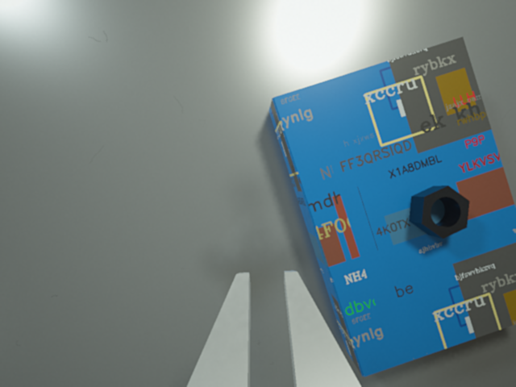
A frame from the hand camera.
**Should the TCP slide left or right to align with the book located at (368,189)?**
right

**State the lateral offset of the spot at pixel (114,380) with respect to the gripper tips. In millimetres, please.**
left 100 millimetres

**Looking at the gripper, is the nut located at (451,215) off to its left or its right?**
right

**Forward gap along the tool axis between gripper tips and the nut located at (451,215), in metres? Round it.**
0.06 metres

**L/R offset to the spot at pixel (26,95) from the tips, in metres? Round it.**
left 0.16 metres

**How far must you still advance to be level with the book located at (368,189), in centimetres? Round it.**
7 centimetres

